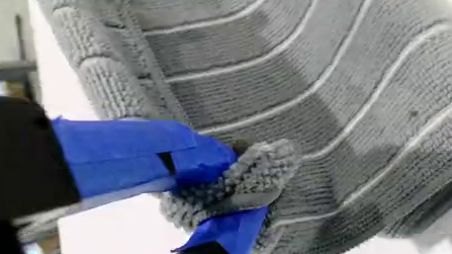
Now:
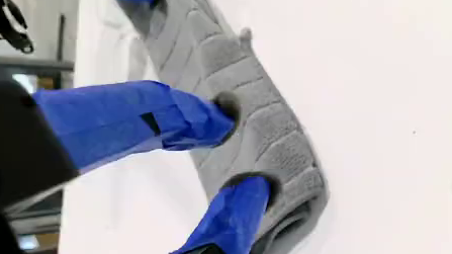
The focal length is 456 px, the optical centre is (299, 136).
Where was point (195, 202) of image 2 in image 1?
hidden
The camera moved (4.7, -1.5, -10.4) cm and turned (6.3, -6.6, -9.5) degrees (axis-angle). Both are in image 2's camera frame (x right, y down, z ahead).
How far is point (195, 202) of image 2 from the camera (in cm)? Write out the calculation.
Match in image 1: hidden, so can't triangulate
Depth ≈ 42.1 cm
